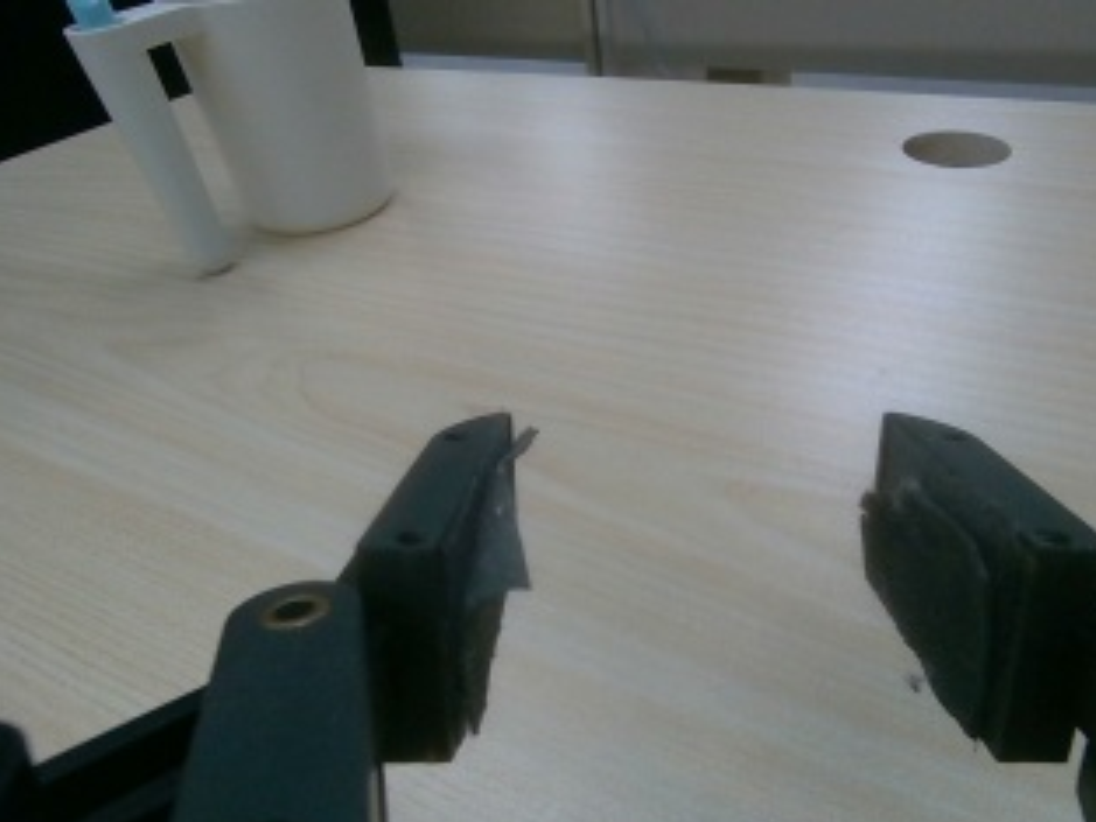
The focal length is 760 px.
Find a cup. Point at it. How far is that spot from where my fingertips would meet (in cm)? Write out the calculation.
Where the fingertips would meet: pixel (685, 463), depth ~ 11.2 cm
Cup: pixel (288, 106), depth ~ 30.6 cm
Ahead = object depth - fingertip depth = 30.6 - 11.2 = 19.4 cm
Right of the fingertips ~ -14.5 cm
Down from the fingertips ~ -13.3 cm
Distance = sqrt(ahead**2 + right**2 + down**2) = sqrt(19.4**2 + (-14.5)**2 + (-13.3)**2) = 27.6 cm
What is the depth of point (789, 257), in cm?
30.2
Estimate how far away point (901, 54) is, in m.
1.389
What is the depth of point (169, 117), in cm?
28.7
